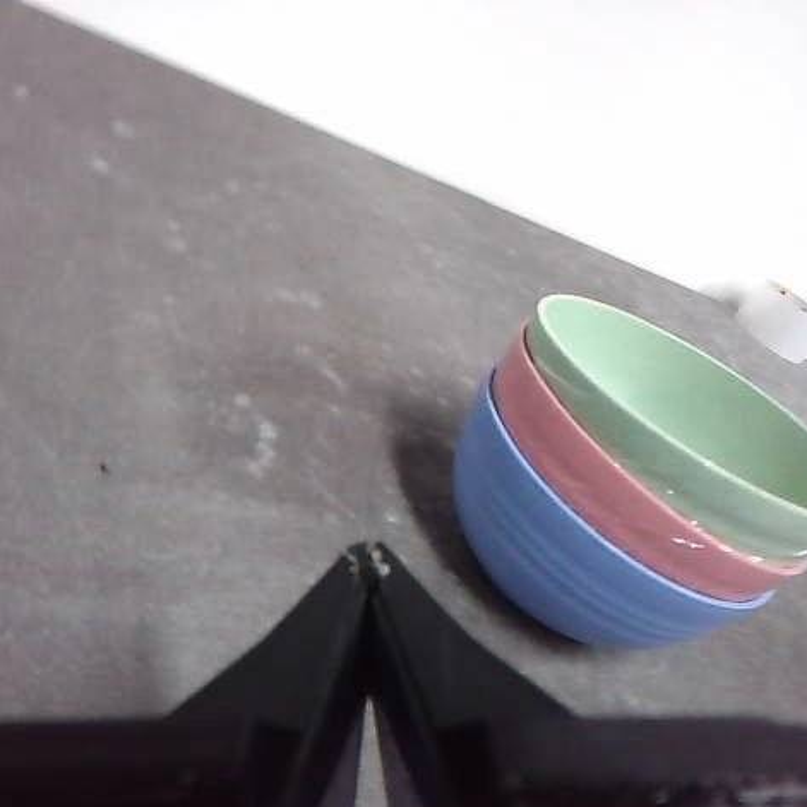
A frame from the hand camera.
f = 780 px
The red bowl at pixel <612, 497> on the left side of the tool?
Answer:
no
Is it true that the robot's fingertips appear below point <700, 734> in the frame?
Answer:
No.
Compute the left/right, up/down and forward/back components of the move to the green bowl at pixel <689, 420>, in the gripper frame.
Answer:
The gripper should go 16.1 centimeters to the right, 6.9 centimeters down and 24.9 centimeters forward.
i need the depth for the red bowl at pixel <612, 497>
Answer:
That's 27.0 centimeters.
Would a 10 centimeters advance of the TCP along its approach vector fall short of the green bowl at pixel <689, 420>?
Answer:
yes
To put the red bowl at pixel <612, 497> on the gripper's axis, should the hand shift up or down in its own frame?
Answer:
In the end effector's frame, the vertical direction toward the red bowl at pixel <612, 497> is down.
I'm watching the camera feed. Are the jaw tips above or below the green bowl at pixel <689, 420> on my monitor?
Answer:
The jaw tips appear below the green bowl at pixel <689, 420> in the frame.
